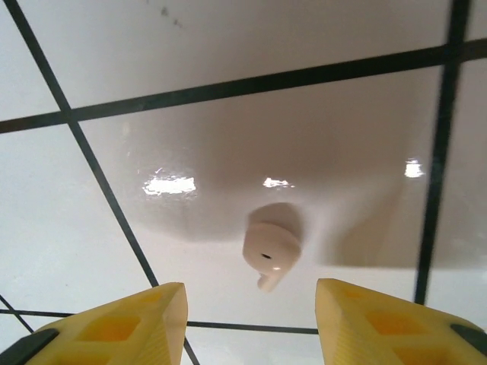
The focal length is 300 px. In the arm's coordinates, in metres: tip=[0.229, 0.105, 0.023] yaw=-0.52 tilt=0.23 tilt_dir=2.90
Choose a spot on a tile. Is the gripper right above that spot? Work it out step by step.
Tile: at (129, 49)
Going straight down, the gripper lands at: (254, 277)
Offset right in the picture ~ -0.032 m
Offset up in the picture ~ 0.069 m
Picture right, in the arm's axes = (cos(yaw), sin(yaw)) = (cos(-0.52), sin(-0.52)) = (0.868, -0.497)
Picture up, in the arm's axes = (-sin(yaw), cos(yaw)) = (0.497, 0.868)
Move = offset right * picture right + offset up * picture up = -0.032 * (0.868, -0.497) + 0.069 * (0.497, 0.868) = (0.007, 0.076) m
Goal = tip + move = (0.229, 0.105) + (0.007, 0.076) = (0.236, 0.181) m
Distance to move = sqrt(0.007**2 + 0.076**2) = 0.076 m
Lined up (within 0.02 m)? 0.076 >= 0.02, so no
